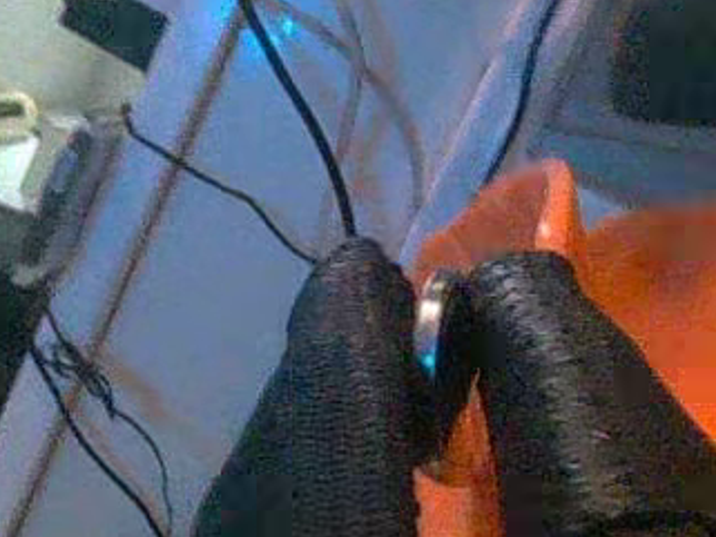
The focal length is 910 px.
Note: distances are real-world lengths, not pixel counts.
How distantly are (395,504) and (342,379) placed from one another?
1.4cm

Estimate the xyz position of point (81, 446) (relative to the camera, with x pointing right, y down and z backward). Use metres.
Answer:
(-0.193, 0.125, -0.641)

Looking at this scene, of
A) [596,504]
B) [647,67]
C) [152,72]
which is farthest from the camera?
[152,72]

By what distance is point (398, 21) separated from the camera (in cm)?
58.5

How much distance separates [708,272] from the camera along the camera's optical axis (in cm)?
21.2

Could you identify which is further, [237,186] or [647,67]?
[237,186]

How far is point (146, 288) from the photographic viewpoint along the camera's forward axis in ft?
2.015

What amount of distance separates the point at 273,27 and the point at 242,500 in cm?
53.8

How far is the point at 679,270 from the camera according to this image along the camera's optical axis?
0.225 m

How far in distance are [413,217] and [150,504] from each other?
10.96 inches

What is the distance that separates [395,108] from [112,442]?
1.004 ft

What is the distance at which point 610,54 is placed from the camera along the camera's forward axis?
0.468m

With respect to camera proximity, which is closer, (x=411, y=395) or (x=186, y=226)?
(x=411, y=395)

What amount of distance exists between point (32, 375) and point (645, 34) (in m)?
0.448

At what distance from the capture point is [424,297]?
9.3cm

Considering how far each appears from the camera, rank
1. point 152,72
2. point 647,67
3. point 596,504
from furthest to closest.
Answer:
point 152,72 → point 647,67 → point 596,504

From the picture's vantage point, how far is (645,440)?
0.222ft

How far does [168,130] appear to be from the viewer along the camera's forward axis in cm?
57.9

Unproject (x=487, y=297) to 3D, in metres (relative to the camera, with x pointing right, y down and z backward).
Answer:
(0.013, 0.003, -0.092)

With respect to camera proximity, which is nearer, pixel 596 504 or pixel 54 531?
pixel 596 504

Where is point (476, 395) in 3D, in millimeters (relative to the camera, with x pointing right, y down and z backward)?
(13, 14, -99)

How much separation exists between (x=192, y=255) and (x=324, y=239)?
89 millimetres

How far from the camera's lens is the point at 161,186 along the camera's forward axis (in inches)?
23.20
